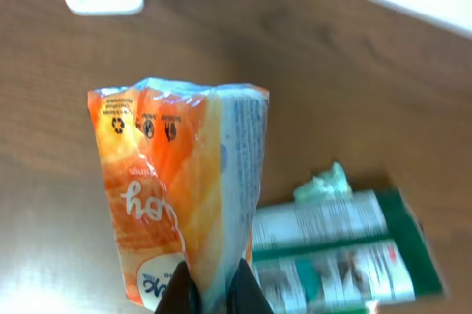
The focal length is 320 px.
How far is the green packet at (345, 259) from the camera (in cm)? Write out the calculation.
True span ≈ 13.7 cm
Edges: (337, 198), (353, 308)
Span in the image = √((353 - 337)² + (308 - 198)²) = 111 px
Depth = focal length × true span / span in the image = 320 × 13.7 / 111 = 39.5 cm
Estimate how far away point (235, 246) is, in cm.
8.1
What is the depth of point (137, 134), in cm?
9.1
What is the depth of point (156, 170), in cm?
8.8
